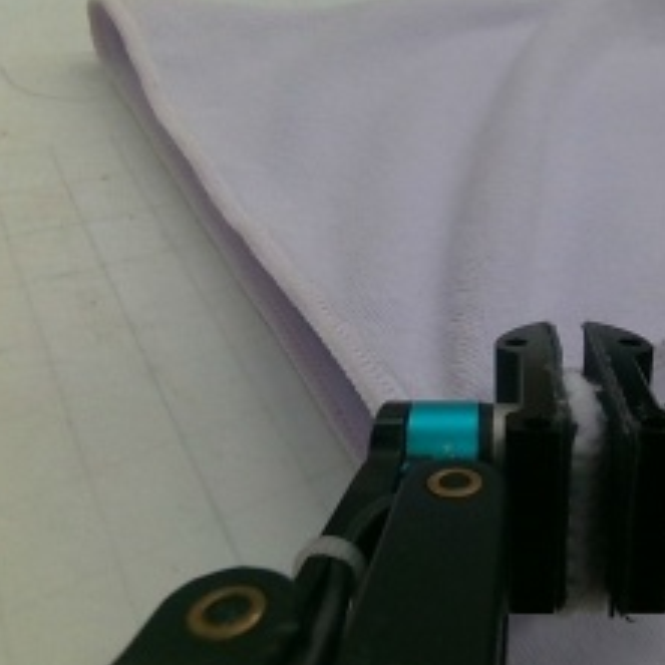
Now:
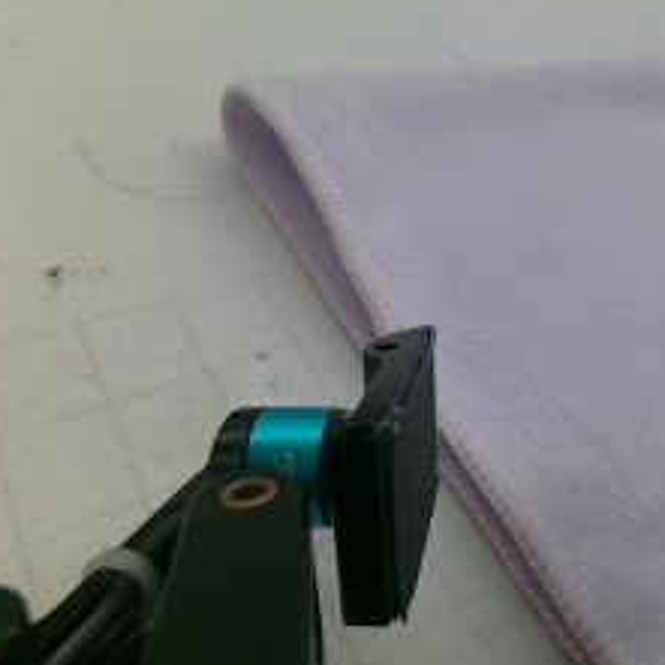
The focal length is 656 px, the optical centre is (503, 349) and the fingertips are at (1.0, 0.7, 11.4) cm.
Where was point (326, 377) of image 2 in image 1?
[175, 238]
